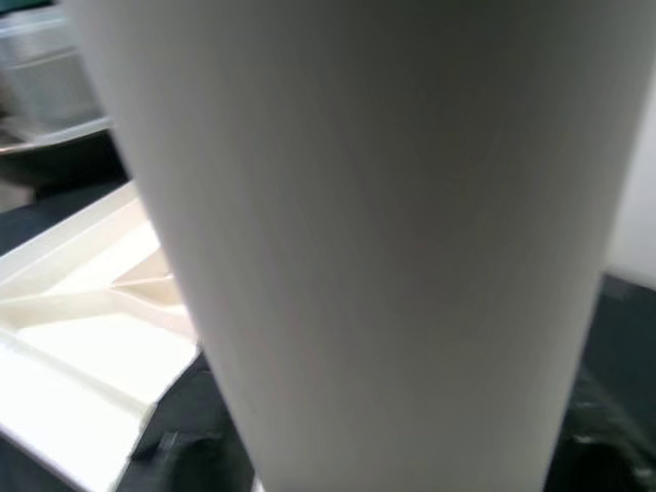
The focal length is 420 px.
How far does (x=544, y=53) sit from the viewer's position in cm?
3.6

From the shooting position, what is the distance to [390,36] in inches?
1.40

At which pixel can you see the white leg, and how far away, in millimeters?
(359, 246), 45 millimeters

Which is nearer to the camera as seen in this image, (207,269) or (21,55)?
(207,269)

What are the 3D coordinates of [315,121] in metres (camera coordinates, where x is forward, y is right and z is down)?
(0.040, -0.001, -0.012)

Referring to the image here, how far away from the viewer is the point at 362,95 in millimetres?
38

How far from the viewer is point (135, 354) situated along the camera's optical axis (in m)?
0.315

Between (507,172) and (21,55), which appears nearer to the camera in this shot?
(507,172)

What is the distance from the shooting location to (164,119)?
0.044 meters

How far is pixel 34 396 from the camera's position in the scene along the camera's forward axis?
29.2 centimetres

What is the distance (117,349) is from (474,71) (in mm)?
351

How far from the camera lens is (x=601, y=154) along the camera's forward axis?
43mm

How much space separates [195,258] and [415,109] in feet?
0.108

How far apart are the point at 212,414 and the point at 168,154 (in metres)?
0.041

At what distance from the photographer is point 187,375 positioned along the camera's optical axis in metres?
0.072

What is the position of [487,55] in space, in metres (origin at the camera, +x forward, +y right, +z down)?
(0.036, 0.014, -0.017)

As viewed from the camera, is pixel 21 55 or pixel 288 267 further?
pixel 21 55
